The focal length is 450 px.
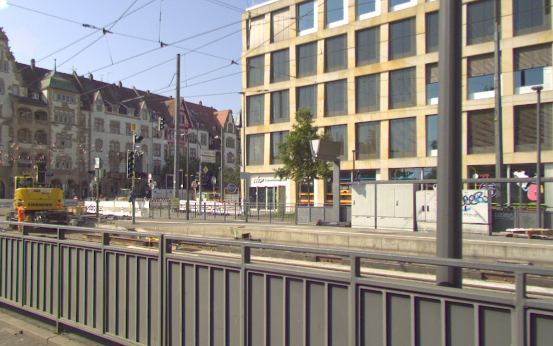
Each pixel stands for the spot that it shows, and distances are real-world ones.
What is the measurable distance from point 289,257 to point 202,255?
2.70 m

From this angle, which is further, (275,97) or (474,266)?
(275,97)

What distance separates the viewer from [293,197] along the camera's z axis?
41.0 meters

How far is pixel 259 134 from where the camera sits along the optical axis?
142ft

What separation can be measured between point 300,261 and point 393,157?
2610 centimetres

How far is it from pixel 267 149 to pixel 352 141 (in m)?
8.31

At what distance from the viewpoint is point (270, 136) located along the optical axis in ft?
141

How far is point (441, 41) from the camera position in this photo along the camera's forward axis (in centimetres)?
232

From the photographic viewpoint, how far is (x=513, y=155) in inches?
1262

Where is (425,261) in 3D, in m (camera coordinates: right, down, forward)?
(3.61, 2.13, 11.81)

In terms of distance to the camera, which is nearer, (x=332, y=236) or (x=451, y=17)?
(x=451, y=17)

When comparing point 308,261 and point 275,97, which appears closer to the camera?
point 308,261

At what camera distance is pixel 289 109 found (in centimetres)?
4161

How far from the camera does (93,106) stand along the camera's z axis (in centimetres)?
7470

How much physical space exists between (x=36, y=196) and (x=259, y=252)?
16096 mm

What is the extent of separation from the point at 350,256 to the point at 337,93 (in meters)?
28.4

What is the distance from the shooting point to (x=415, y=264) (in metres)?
11.9

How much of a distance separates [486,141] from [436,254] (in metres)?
23.3

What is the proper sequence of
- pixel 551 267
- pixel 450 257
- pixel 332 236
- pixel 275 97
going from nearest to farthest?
pixel 551 267
pixel 450 257
pixel 332 236
pixel 275 97

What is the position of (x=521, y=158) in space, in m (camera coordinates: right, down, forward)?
(15.57, -0.85, 31.84)

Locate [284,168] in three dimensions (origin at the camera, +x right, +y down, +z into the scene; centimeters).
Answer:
(52, -33, 3463)

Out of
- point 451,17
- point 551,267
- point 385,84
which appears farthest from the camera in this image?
point 385,84

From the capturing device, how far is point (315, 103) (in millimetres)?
40544
